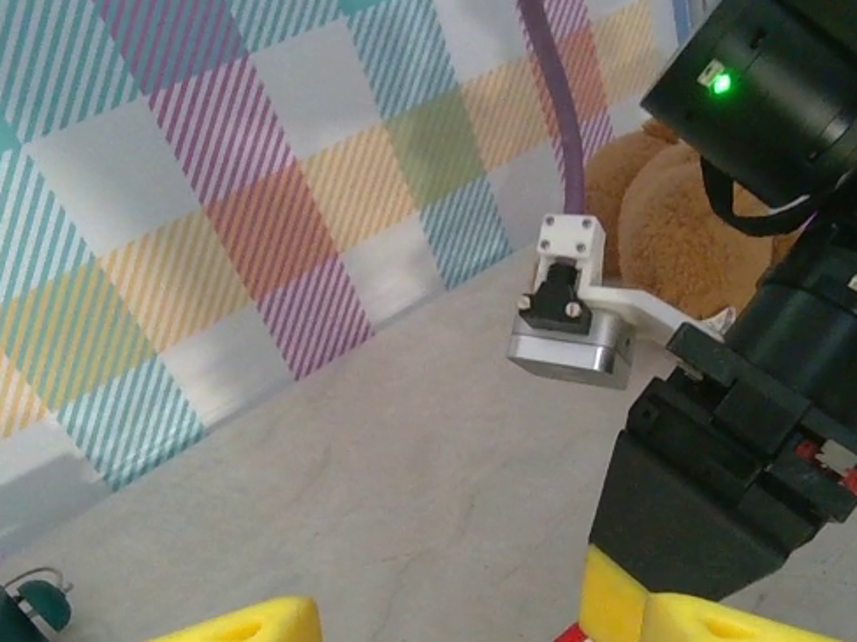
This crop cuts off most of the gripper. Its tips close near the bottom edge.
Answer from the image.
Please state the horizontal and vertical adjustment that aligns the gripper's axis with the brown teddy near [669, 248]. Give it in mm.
123 millimeters right, then 47 millimeters down.
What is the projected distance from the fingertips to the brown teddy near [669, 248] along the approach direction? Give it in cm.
Approximately 35.5 centimeters.
